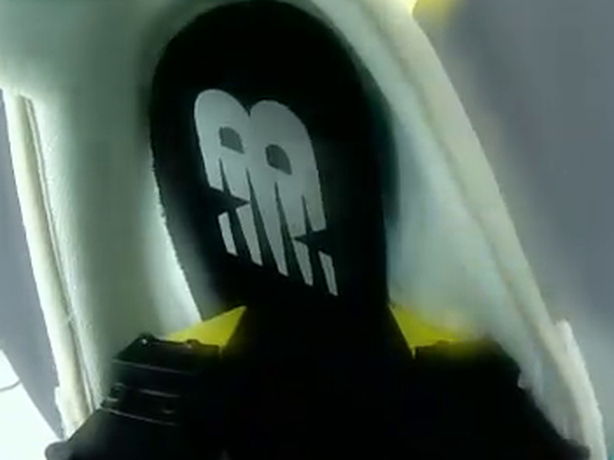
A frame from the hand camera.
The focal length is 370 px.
Question: Which sits further from the lens, the spot at x=515, y=70 or the spot at x=7, y=209?
A: the spot at x=515, y=70 B: the spot at x=7, y=209
Answer: B: the spot at x=7, y=209

Question: If I drew a straight line from the spot at x=558, y=174 to the spot at x=560, y=235, how long would it be?
A: 0.5 in B: 1.0 in C: 0.1 in D: 0.2 in
Answer: B: 1.0 in

Question: For this image, determine the depth of the spot at x=579, y=214.
A: 7.3 in B: 4.9 in
Answer: B: 4.9 in

Question: between the spot at x=502, y=98 and the spot at x=576, y=312 which is further from camera
A: the spot at x=576, y=312 B: the spot at x=502, y=98
Answer: A: the spot at x=576, y=312

